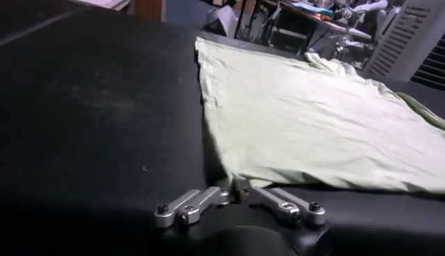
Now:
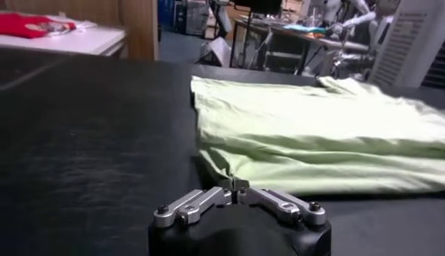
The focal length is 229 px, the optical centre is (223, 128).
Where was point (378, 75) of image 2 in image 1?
[374, 65]
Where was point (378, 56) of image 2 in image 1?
[378, 47]
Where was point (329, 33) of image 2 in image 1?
[338, 17]
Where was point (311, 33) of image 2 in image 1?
[319, 14]
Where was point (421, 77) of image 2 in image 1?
[412, 72]
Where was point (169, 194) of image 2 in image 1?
[171, 125]
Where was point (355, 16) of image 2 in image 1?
[367, 2]
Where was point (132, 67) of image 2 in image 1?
[142, 25]
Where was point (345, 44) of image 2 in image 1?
[350, 30]
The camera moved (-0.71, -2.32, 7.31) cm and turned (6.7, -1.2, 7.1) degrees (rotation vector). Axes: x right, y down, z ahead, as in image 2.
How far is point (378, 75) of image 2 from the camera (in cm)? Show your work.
In image 1: (374, 65)
Lens distortion: small
Without the rotation = (374, 65) rotated by (-6.7, 1.2, -7.1) degrees = (369, 74)
Disparity in x = 369 - 378 = -9 px, too small to triangulate
Depth ≈ 142.6 cm
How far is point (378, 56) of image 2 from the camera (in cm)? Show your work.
In image 1: (378, 47)
Lens distortion: small
Without the rotation = (378, 47) rotated by (-6.7, 1.2, -7.1) degrees = (370, 57)
Disparity in x = 370 - 378 = -8 px, too small to triangulate
Depth ≈ 145.3 cm
